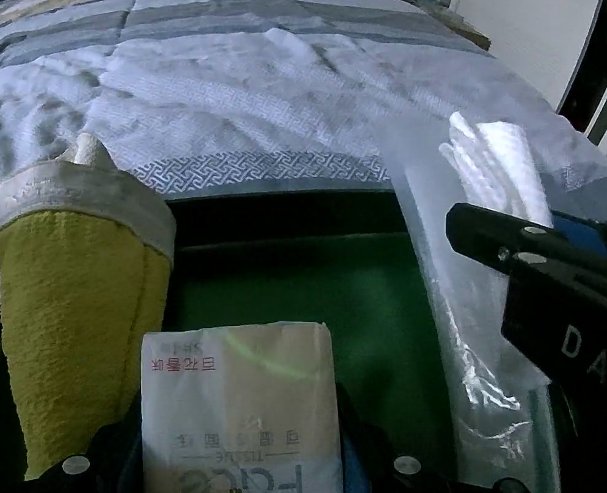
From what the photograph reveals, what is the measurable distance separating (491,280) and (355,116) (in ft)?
0.661

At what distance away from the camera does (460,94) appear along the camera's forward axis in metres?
0.404

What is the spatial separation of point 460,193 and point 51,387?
17.8cm

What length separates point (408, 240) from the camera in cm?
21.7

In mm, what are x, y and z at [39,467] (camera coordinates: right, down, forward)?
(-72, 60, 74)

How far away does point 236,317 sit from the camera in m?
0.165

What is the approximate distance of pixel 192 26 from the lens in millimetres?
463

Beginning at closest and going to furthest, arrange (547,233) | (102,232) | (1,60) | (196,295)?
1. (547,233)
2. (102,232)
3. (196,295)
4. (1,60)

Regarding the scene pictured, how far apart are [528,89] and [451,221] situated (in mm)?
550

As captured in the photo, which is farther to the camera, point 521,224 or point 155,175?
point 155,175

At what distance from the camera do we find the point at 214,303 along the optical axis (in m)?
0.168

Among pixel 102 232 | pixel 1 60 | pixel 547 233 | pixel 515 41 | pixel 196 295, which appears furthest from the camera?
pixel 515 41

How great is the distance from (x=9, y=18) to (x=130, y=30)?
56.6cm

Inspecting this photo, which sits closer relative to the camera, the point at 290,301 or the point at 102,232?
the point at 102,232

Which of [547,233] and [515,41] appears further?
[515,41]

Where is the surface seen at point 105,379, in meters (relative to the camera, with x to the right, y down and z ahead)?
(-0.060, 0.040, 0.100)

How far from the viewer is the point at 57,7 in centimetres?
63.9

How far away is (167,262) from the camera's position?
0.149 m

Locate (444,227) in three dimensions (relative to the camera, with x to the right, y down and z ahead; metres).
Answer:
(0.062, -0.010, 0.161)

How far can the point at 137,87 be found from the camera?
306 millimetres

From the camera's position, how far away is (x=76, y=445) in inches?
3.21

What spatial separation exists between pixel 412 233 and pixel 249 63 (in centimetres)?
27.2

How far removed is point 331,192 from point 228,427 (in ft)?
0.417
